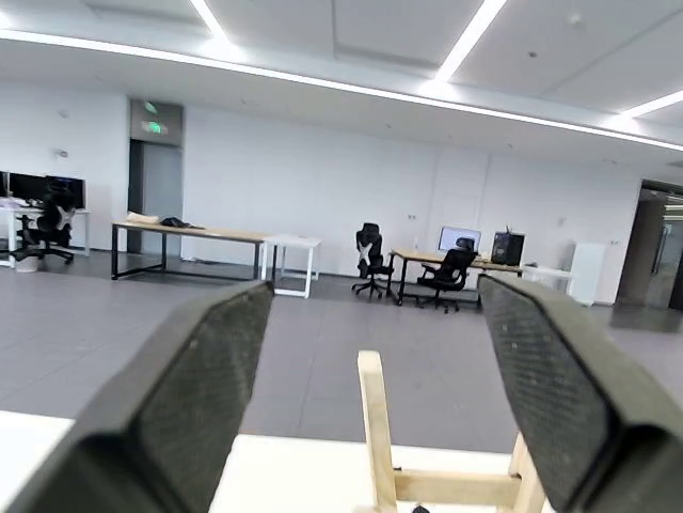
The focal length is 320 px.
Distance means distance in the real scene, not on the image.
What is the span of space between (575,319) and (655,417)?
0.022 meters

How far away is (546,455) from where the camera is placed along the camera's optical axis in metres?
0.068

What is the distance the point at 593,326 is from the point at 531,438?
0.095 ft

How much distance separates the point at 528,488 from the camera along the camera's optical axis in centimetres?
29.1

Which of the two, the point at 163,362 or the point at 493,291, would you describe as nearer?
the point at 163,362

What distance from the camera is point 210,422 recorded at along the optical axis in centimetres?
6.6

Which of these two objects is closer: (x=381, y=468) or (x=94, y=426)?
(x=94, y=426)

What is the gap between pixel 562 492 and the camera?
0.204 feet

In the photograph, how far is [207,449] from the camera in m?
0.064

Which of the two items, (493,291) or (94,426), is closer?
(94,426)

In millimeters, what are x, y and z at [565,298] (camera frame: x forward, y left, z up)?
(71, -45, -6)

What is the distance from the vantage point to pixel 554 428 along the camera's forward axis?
0.065 meters

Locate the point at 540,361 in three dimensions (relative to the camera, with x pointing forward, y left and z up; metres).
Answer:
(0.068, -0.038, -0.019)

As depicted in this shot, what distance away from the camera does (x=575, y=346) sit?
0.198ft

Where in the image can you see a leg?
[374,426]

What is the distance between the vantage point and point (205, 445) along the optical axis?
6.4 centimetres

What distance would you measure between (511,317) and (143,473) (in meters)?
0.079
